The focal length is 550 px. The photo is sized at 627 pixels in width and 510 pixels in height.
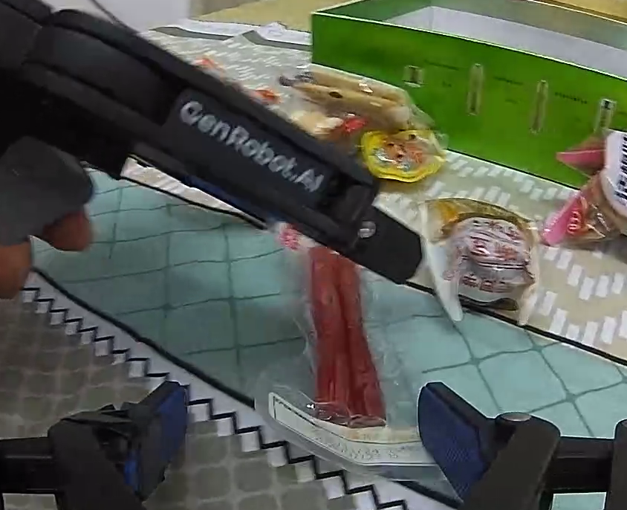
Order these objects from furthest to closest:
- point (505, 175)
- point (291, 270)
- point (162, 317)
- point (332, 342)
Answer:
point (505, 175) > point (291, 270) > point (162, 317) > point (332, 342)

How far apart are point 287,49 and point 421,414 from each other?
44.6cm

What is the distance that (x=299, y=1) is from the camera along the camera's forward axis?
2.388ft

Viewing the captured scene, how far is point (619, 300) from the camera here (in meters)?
0.21

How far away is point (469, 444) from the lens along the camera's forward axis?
105mm

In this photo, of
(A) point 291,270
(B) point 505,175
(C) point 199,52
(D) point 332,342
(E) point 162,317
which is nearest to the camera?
(D) point 332,342

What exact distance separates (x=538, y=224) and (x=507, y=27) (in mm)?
274

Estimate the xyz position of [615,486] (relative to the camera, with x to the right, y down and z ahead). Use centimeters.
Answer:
(4.4, 3.3, 6.6)

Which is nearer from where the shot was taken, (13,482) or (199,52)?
(13,482)

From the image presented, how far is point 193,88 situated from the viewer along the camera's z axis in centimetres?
10.7

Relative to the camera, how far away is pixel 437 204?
9.77 inches

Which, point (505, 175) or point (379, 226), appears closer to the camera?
point (379, 226)

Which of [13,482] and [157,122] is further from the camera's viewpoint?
[157,122]

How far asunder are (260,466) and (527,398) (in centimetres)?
8.9

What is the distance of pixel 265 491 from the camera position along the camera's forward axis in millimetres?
145

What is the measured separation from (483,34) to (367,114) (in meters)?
0.26

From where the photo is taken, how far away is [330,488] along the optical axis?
14.5cm

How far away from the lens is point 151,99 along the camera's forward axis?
10.6cm

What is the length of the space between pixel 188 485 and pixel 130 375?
49 mm

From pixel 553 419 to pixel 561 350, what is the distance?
0.112ft

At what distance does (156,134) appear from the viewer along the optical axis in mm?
108

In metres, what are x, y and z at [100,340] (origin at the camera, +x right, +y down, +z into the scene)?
(-0.078, 0.031, 0.192)

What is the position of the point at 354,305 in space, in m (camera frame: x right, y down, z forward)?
(0.014, 0.017, 0.193)
